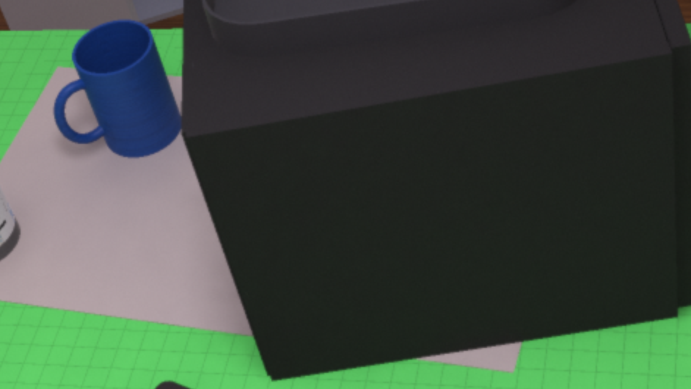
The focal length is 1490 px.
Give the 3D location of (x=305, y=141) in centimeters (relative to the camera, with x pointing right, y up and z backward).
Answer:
(-2.6, 3.5, -98.7)

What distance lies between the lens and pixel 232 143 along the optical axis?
98.3cm

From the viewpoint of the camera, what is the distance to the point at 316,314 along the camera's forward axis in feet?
3.66

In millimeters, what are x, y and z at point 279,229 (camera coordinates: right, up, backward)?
(-47, -25, -1046)

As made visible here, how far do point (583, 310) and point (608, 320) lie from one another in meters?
0.03

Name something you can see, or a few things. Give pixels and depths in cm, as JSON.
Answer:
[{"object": "mug", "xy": [122, 96], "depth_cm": 132.1}]

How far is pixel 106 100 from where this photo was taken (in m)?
1.33

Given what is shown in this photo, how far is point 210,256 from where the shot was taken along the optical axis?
1.27 meters

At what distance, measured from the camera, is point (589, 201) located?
1.05 metres

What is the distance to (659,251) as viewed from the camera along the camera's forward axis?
3.574ft

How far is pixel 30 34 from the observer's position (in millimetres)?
1535

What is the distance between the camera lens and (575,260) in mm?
1090
